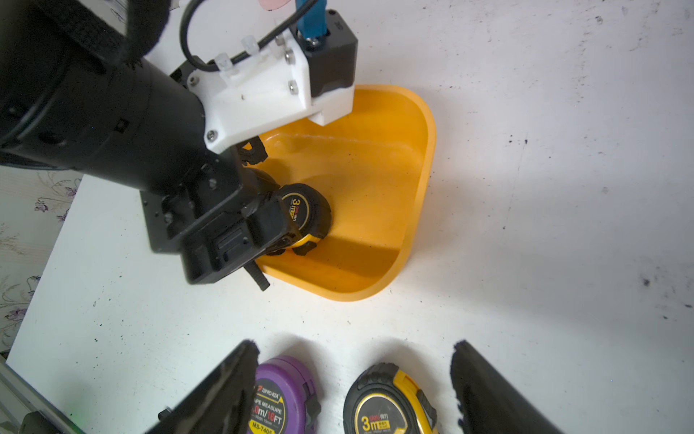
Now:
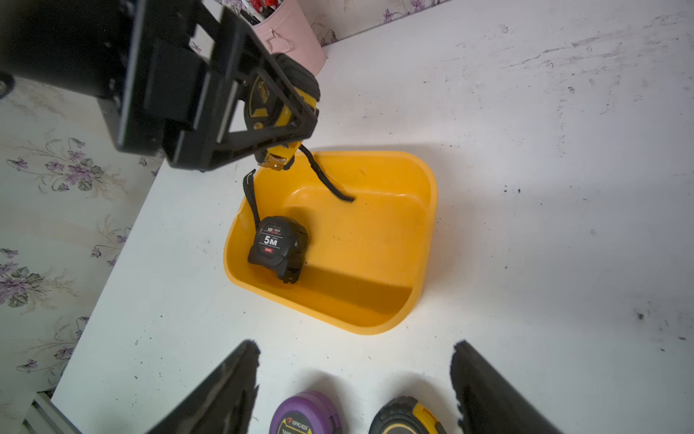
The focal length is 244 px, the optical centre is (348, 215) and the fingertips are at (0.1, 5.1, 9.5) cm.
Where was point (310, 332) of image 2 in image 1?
[284, 296]
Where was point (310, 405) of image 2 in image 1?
[282, 372]
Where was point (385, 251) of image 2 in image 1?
[369, 208]
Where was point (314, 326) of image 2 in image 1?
[289, 289]
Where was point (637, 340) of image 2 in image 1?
[640, 307]
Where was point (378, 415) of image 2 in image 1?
[356, 383]
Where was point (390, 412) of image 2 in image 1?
[368, 381]
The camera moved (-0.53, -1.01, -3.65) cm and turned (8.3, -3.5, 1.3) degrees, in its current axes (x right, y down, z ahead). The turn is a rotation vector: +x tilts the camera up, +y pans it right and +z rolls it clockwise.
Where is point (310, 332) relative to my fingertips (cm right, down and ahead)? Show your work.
Same point in image 1: (284, 296)
Lens distortion: small
Corrected for the turn = (284, 296) rotated by (-8.3, 3.5, -1.3) degrees = (299, 337)
Parallax in x = 299 − 310 = -11 px
Pixels from centre = 299 − 348 = -49 px
Depth = (focal length × move right − pixels from centre × move ahead) ÷ parallax = (244 × (-0.53) − (-49) × (-3.65)) ÷ (-11) = (-129.32 − 178.85) ÷ (-11) = -308.17 ÷ (-11) = 28.0 cm
Right of the camera ≈ -4.4 cm
Down from the camera ≈ 12.6 cm
Offset = (right, down, depth) − fingertips = (-4.4, 12.6, 28.0) − (0.1, 5.1, 9.5) = (-4.5, 7.5, 18.5) cm
Is that point where the fingertips would close? no
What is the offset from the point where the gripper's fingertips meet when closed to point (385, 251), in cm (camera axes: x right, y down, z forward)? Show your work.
Same point in image 1: (369, 208)
Lens distortion: small
Corrected for the turn = (369, 208) rotated by (-8.3, 3.5, -1.3) degrees = (385, 243)
Parallax in y = 243 − 251 = -8 px, too small to triangulate
Depth by eye ≈ 27.9 cm
Right of the camera ≈ 4.1 cm
Down from the camera ≈ 3.8 cm
Offset = (right, down, depth) − fingertips = (4.1, 3.8, 27.9) − (0.1, 5.1, 9.5) = (4.0, -1.3, 18.4) cm
Is that point where the fingertips would close? no
